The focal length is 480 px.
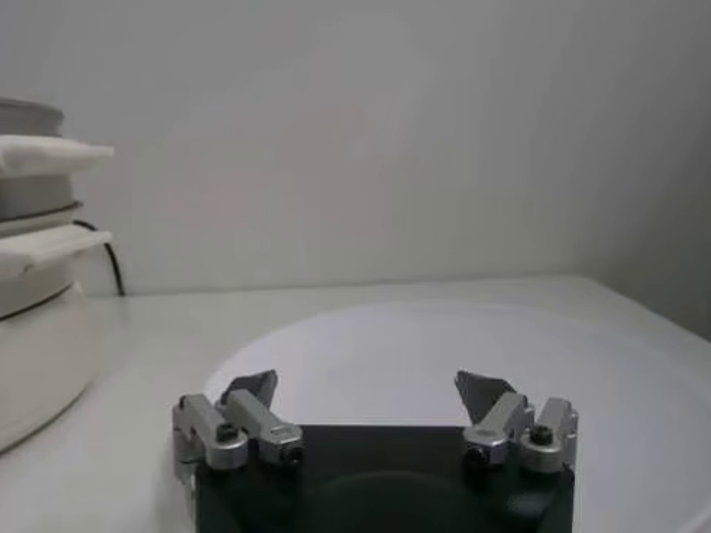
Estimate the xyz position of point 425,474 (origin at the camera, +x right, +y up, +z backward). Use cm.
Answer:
(2.0, -6.1, -13.9)

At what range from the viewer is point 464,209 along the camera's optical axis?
2.090 ft

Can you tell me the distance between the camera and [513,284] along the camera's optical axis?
2.086ft

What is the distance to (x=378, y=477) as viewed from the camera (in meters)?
0.14

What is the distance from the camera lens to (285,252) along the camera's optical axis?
64.3 cm

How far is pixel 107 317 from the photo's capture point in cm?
56.4

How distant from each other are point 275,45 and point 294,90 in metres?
0.06

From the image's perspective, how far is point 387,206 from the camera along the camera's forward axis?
2.072ft

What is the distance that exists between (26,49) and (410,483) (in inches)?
27.68

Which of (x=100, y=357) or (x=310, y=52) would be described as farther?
(x=310, y=52)

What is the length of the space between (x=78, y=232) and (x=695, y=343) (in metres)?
0.53

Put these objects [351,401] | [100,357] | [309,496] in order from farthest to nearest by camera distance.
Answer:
1. [100,357]
2. [351,401]
3. [309,496]

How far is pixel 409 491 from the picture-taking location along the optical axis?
131 millimetres

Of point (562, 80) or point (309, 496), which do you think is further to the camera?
point (562, 80)

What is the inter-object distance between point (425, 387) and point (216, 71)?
46.1 cm

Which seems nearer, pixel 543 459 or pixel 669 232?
pixel 543 459

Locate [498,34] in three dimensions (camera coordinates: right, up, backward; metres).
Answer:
(0.176, 0.285, -0.584)

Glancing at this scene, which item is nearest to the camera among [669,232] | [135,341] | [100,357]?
[100,357]

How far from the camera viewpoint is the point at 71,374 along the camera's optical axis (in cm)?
34.8

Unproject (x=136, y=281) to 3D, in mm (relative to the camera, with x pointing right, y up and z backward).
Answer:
(-303, -21, -647)

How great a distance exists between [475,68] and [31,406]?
0.57 metres

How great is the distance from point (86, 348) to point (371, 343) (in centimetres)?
23.9

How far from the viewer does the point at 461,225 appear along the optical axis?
0.64 metres
